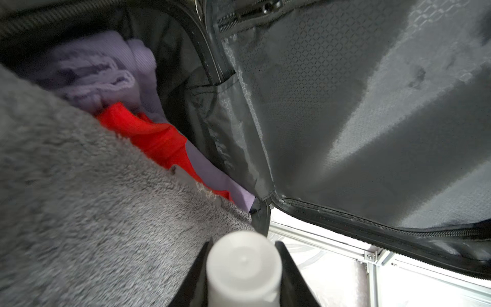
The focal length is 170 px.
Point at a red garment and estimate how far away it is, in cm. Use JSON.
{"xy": [157, 139], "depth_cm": 15.0}
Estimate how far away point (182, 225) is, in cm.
15.0
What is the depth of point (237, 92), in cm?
19.4
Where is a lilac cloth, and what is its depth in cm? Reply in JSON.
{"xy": [98, 70], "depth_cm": 9.8}
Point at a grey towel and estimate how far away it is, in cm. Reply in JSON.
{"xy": [106, 227], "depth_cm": 9.9}
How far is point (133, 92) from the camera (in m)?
0.111
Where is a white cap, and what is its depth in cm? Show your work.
Pixel: (244, 260)
Opposite edges: (206, 269), (281, 269)
Apparent size = 281 - 206 = 75 px
Physical size ≈ 3.1 cm
Distance from the camera = focal length * physical size / apparent size = 170 * 3.1 / 75 = 7.0 cm
